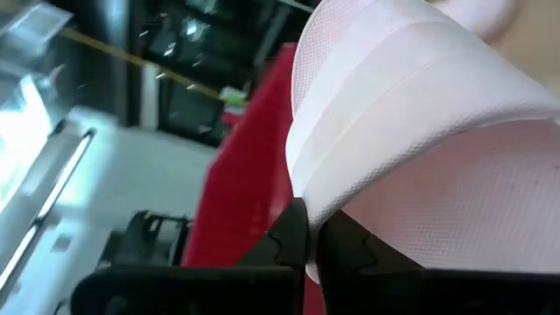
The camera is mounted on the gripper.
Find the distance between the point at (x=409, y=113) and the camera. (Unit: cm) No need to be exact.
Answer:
It's about 8 cm away.
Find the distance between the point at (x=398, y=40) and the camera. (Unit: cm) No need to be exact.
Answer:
It's about 10 cm away.
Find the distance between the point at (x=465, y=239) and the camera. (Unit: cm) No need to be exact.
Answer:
It's about 13 cm away.
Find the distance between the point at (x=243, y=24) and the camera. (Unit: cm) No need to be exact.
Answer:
It's about 116 cm away.
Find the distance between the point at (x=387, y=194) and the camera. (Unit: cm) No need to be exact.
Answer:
It's about 14 cm away.
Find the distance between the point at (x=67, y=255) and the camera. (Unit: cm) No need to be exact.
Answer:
It's about 349 cm away.
